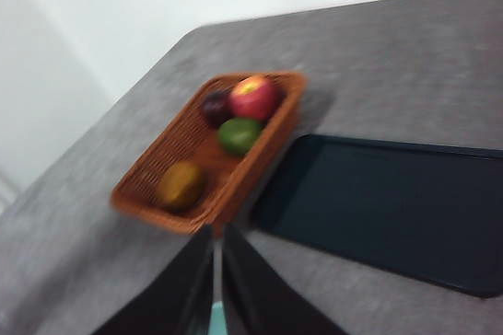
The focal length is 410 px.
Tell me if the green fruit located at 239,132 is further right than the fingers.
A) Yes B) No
A
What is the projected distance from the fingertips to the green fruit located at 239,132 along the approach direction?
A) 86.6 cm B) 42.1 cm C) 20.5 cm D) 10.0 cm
B
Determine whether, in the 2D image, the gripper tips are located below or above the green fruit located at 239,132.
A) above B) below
B
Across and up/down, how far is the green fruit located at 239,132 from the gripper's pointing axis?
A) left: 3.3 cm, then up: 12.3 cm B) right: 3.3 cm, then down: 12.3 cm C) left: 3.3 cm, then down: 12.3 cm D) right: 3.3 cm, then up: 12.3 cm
B
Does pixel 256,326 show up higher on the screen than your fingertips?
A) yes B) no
B
